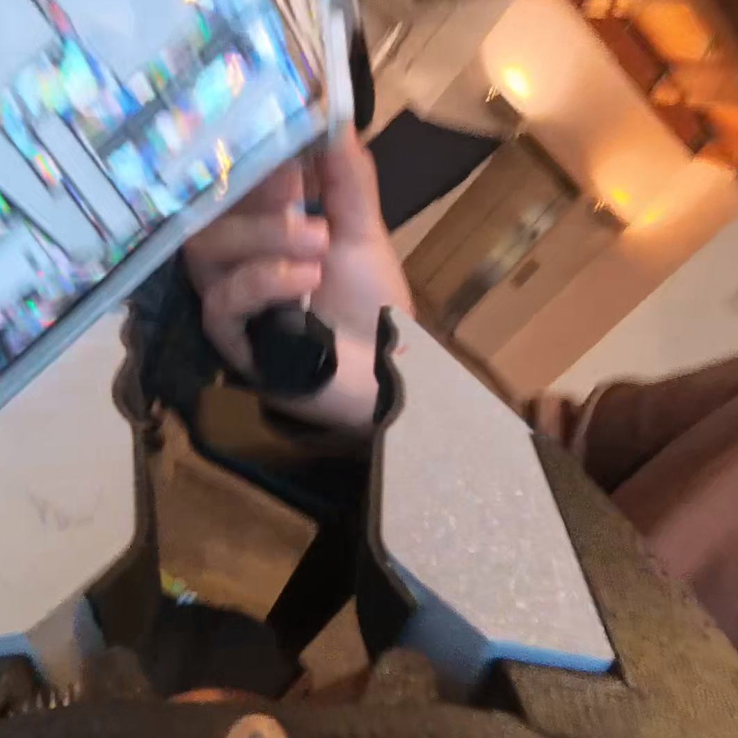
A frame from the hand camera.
Seen from the camera, the point at (301, 267) lies at a depth of 21.1 cm.
The direct distance between the point at (294, 683) and the point at (243, 543) works out to 112.1 cm.
Between the point at (251, 408) and the point at (279, 312), the one more in the foreground is the point at (279, 312).
Relative to the camera, the point at (30, 239) sits at a depth of 15.5 cm.
The estimated depth of the point at (294, 683) from the camera is 32.7 cm.
The camera is separated from the point at (104, 361) by 9.9 cm.
The distance between the lens and the point at (243, 543) is 138.0 cm.
